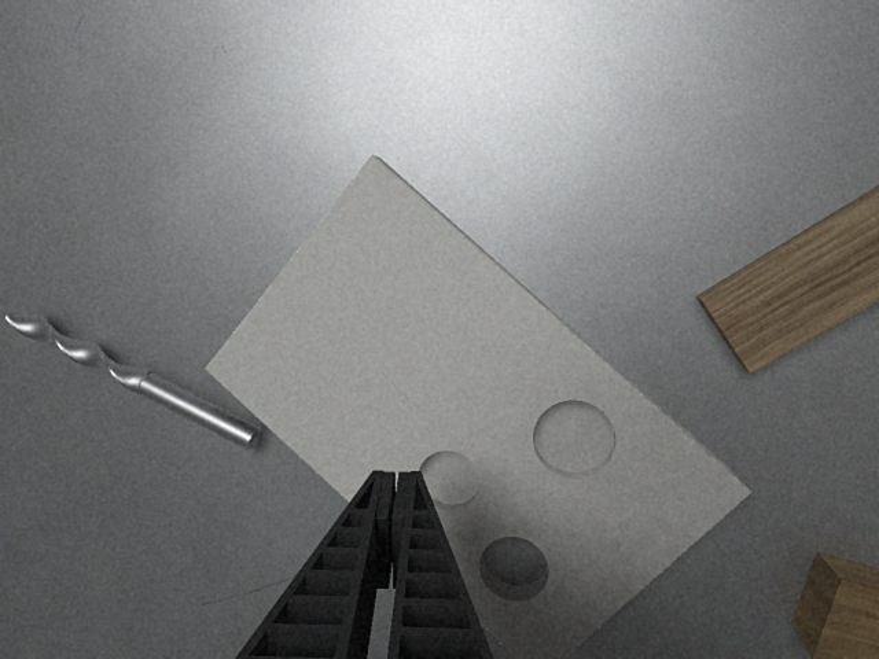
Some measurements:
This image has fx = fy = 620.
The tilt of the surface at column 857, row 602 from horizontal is 0°.
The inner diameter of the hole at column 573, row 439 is 2.2 centimetres.
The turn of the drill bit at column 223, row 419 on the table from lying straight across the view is 24°.
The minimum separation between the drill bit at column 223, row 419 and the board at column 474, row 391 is 0.5 centimetres.
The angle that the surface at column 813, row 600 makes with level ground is 90°.
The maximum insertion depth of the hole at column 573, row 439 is 0.5 centimetres.
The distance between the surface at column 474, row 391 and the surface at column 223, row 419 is 7.8 centimetres.
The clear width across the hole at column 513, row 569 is 2.0 centimetres.
